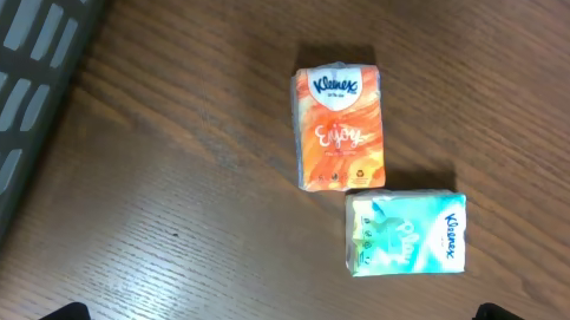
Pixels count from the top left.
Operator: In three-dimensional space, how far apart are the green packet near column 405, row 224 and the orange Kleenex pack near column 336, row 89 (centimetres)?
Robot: around 9.3 centimetres
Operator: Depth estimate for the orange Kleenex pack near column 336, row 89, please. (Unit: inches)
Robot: around 9.0 inches
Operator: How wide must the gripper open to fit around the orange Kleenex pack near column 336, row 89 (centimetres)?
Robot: around 5.3 centimetres
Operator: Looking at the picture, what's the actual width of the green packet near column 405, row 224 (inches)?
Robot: around 2.0 inches
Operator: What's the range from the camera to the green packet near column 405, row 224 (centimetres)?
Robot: around 23.7 centimetres
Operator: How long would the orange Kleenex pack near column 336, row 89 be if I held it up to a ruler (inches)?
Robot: around 3.0 inches
